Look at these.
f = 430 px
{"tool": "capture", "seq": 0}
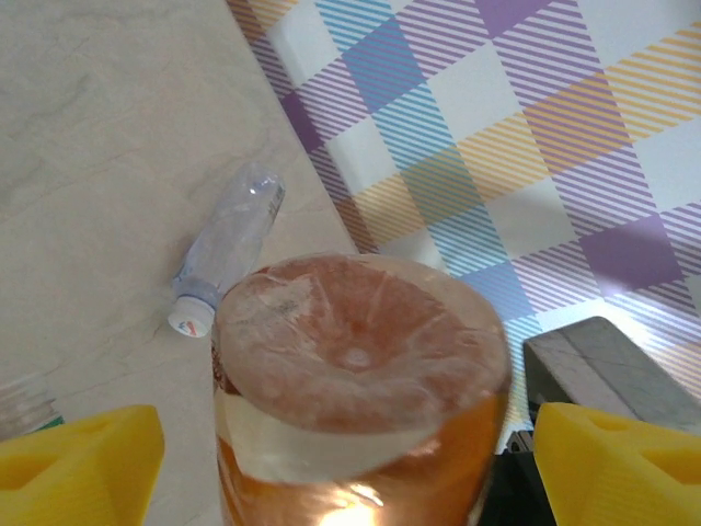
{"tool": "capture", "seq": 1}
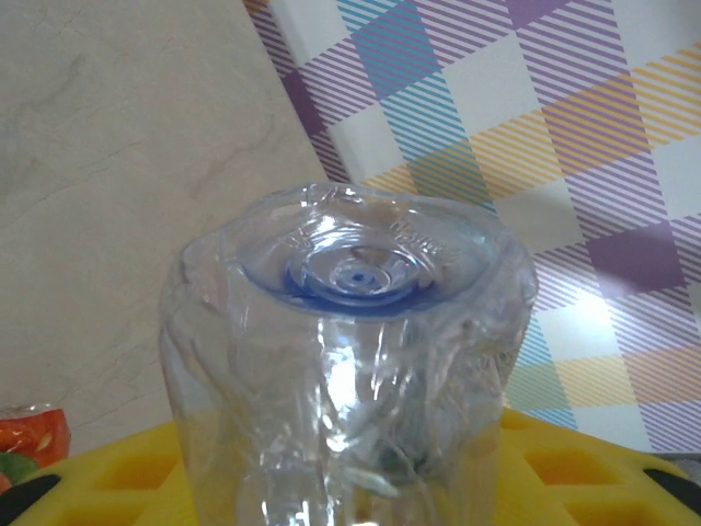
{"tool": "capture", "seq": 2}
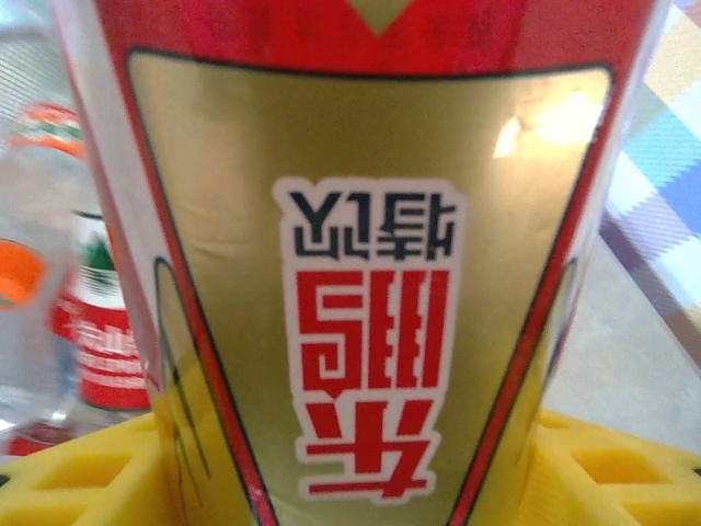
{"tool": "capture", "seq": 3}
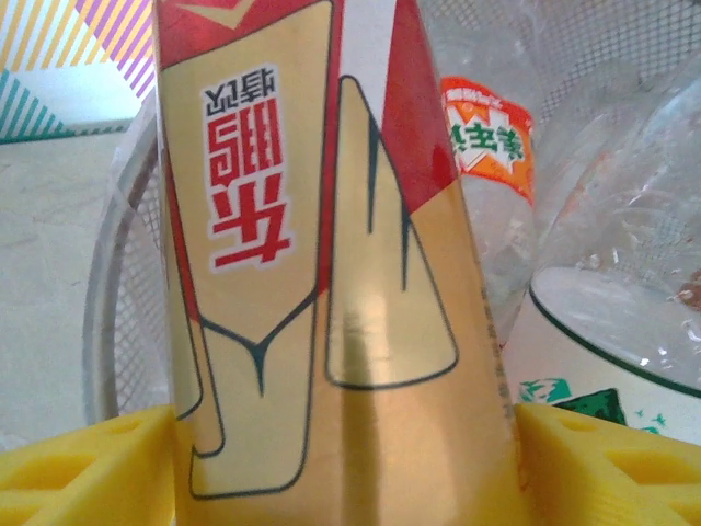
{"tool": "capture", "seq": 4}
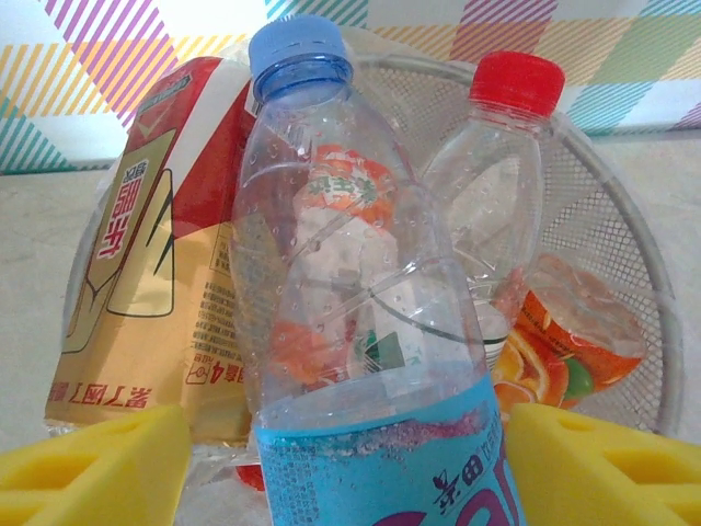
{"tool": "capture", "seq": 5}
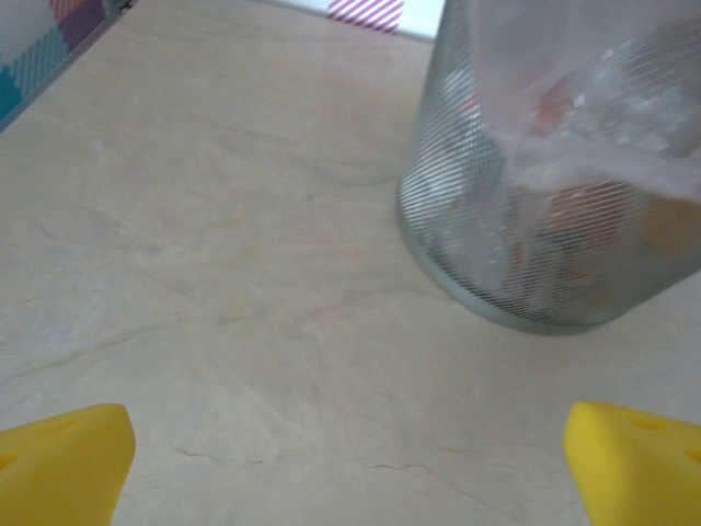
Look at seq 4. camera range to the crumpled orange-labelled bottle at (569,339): 179 mm
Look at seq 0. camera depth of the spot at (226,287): 351 mm
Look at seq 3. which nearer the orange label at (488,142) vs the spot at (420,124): the spot at (420,124)
